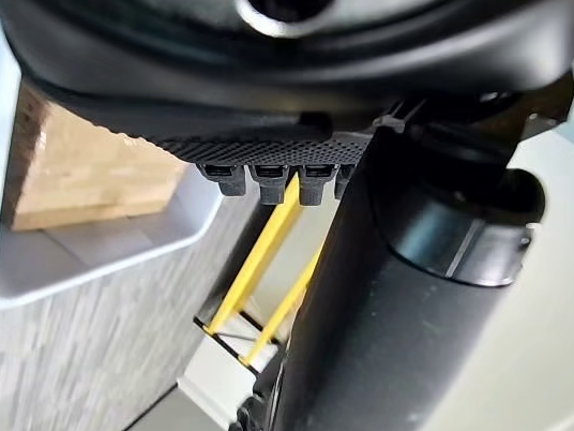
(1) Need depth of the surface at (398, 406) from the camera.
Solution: 2.7 in
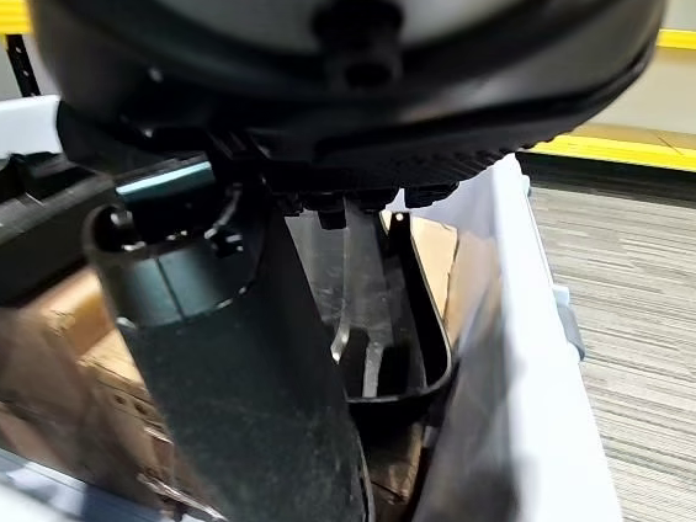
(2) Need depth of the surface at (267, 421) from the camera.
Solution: 2.5 in
